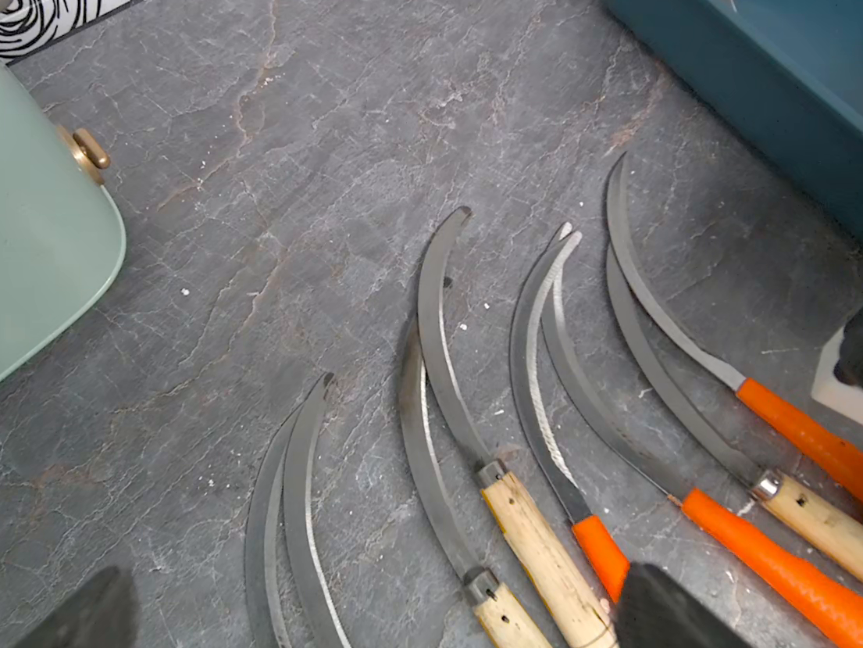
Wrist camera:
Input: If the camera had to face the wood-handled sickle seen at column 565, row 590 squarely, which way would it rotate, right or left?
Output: right
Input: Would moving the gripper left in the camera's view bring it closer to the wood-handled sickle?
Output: no
